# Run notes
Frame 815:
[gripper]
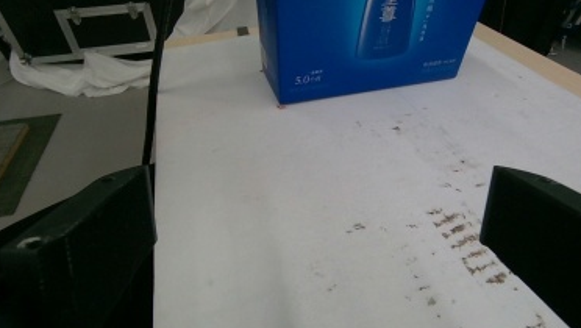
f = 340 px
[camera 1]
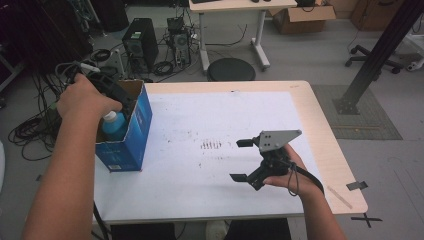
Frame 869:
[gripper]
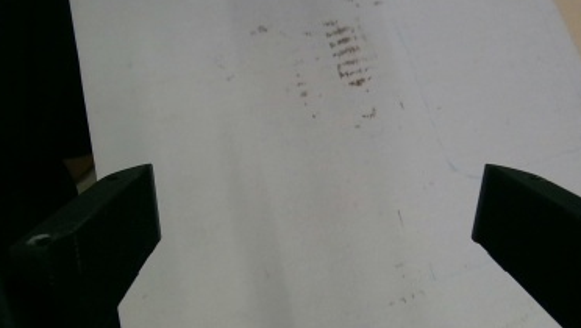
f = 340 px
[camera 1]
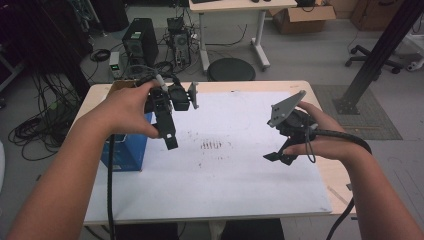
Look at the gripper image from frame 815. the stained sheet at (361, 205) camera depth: 11.7 in.
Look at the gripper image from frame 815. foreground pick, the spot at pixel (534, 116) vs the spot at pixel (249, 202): The spot at pixel (249, 202).
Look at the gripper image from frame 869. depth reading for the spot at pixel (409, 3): 13.9 in.
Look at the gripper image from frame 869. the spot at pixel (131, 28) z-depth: 11.7 in.
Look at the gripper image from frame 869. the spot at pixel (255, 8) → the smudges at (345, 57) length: 3.9 in.
